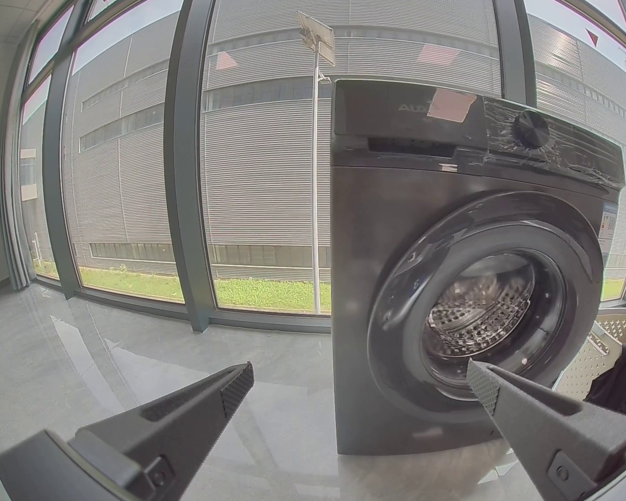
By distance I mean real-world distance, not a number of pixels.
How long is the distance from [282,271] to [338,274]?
0.787 metres

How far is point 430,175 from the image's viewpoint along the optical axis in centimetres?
26.8

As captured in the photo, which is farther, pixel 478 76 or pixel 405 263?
pixel 478 76

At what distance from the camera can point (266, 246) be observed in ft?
3.540

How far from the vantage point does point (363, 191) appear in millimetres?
293

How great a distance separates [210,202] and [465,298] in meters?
1.102

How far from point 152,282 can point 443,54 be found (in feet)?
6.345

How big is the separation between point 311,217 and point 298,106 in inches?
19.01

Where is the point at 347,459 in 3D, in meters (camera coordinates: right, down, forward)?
(0.068, 0.573, 0.485)

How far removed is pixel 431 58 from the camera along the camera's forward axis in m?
0.701

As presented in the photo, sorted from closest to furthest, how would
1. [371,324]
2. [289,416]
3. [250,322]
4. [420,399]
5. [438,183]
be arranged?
[438,183] → [371,324] → [420,399] → [289,416] → [250,322]

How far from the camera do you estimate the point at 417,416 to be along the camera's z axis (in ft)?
1.188

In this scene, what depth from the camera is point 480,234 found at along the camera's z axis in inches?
9.97

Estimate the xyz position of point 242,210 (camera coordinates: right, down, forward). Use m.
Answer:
(-0.332, -0.186, 1.052)

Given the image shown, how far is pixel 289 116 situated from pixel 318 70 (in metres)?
0.237

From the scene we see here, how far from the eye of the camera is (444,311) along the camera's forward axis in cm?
39.6

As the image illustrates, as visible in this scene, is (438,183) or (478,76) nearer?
(438,183)

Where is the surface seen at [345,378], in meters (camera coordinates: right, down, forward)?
(0.055, 0.240, 0.391)

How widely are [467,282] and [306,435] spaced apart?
2.068 ft

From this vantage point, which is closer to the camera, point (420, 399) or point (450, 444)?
point (420, 399)

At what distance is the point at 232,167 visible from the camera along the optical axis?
100.6 centimetres

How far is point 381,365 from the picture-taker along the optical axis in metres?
0.332

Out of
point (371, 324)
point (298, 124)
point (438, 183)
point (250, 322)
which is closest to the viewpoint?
point (438, 183)
